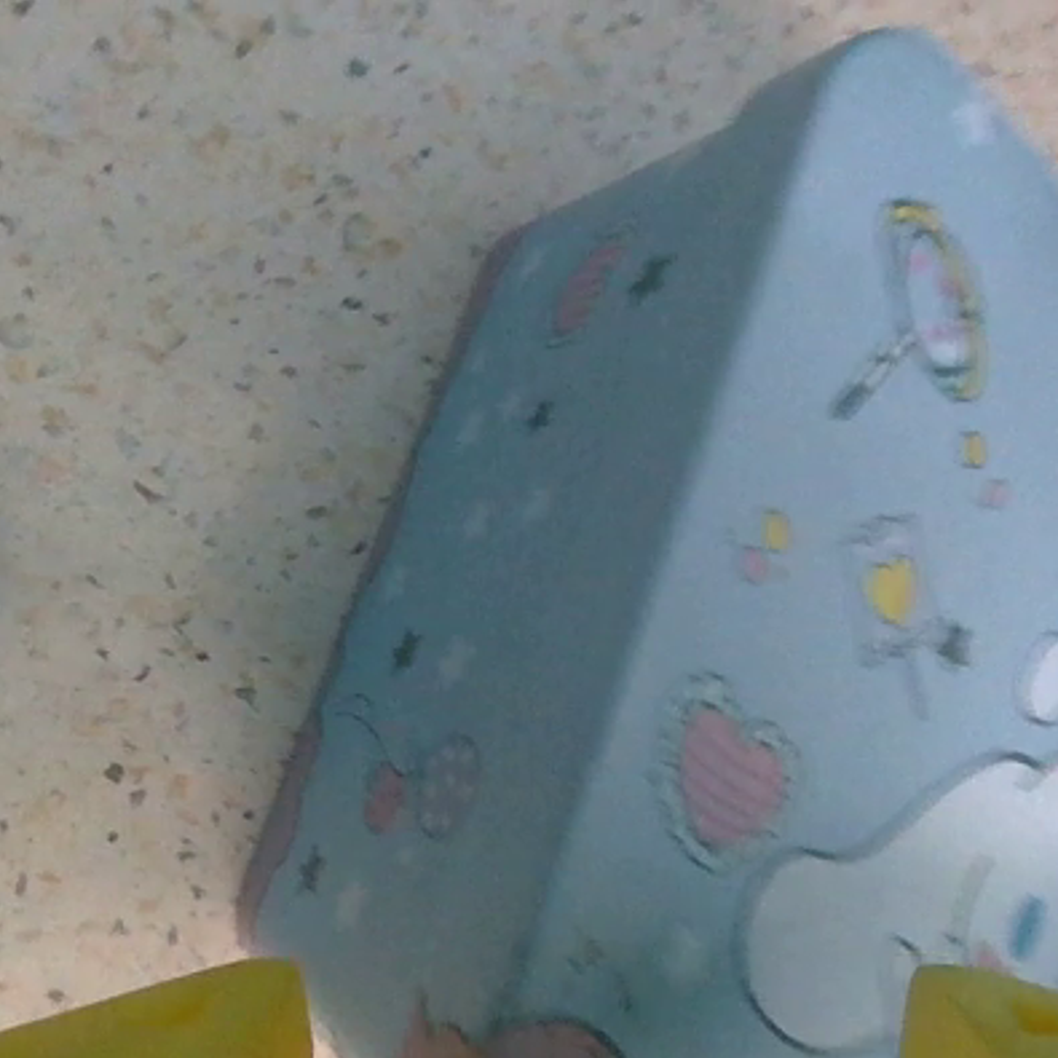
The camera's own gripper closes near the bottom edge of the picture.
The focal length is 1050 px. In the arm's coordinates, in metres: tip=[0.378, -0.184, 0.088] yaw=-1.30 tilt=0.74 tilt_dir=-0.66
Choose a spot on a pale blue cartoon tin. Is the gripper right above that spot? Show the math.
Pale blue cartoon tin: at (861, 606)
Spot straight below the gripper: (603, 1016)
Gap right in the picture ~ 0.031 m
Gap up in the picture ~ 0.036 m
Picture right, in the arm's axes = (cos(yaw), sin(yaw)) = (cos(-1.30), sin(-1.30)) = (0.267, -0.964)
Picture up, in the arm's axes = (-sin(yaw), cos(yaw)) = (0.964, 0.267)
Move = gap right * picture right + gap up * picture up = 0.031 * (0.267, -0.964) + 0.036 * (0.964, 0.267) = (0.043, -0.020) m
Goal = tip + move = (0.378, -0.184) + (0.043, -0.020) = (0.421, -0.204) m
Length of the move = sqrt(0.043**2 + (-0.020)**2) = 0.047 m
Lined up (within 0.02 m)? 0.047 >= 0.02, so no
